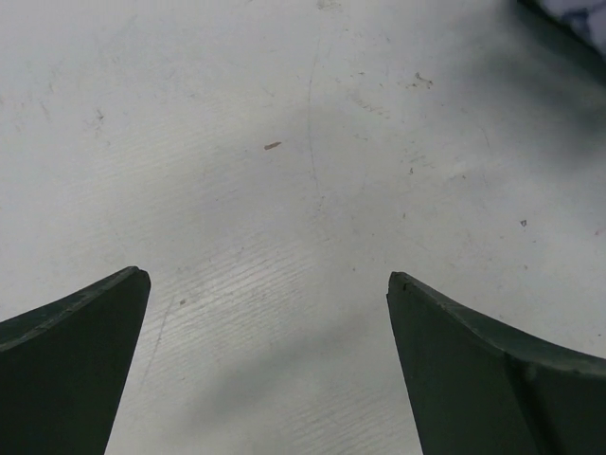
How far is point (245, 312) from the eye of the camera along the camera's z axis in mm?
261

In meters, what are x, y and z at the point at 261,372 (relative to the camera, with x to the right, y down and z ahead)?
(-0.026, 0.090, 0.253)

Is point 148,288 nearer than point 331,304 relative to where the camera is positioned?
Yes

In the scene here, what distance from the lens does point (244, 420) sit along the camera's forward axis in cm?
24.5

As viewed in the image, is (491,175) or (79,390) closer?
(79,390)

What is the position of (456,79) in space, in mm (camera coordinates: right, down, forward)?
(117, -113, 320)

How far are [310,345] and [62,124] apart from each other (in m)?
0.229

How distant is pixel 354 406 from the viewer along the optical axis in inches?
9.99

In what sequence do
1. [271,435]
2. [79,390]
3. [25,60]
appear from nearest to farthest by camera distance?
1. [79,390]
2. [271,435]
3. [25,60]

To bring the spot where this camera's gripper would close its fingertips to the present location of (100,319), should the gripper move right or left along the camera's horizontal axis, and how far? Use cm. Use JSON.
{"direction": "left", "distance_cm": 4.2}

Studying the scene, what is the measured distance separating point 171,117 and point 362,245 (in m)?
0.162

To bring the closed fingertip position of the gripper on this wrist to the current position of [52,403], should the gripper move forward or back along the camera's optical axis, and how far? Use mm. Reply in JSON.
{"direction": "back", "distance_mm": 63}

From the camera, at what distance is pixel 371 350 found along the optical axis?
263 mm

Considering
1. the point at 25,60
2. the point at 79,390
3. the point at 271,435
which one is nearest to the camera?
the point at 79,390

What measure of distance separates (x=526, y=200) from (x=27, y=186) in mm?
348

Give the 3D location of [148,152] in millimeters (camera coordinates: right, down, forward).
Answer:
(-108, -53, 281)

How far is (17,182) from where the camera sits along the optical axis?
26.6 cm

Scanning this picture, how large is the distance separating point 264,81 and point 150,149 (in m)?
0.097

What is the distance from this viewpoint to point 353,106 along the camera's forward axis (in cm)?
30.6

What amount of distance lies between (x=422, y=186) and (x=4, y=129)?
0.298m

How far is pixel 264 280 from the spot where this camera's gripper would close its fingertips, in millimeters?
120

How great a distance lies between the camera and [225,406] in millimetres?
246

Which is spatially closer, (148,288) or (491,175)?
(148,288)

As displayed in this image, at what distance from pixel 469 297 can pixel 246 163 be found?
0.577ft

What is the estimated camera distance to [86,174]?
0.894 ft

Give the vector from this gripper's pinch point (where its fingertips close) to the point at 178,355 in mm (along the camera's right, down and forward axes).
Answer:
(-64, 61, 102)

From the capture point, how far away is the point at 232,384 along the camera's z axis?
0.250 m
